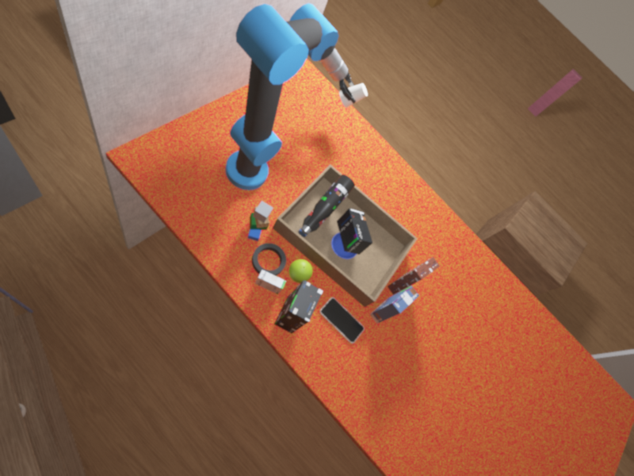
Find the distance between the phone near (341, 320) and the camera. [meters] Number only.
1.24
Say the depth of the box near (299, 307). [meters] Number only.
1.03
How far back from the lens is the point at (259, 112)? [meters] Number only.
1.00
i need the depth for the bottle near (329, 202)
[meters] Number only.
1.26
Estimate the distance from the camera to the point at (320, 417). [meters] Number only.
1.89
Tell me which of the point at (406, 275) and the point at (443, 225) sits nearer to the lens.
point at (406, 275)
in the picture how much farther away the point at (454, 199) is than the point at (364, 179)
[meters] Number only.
1.23
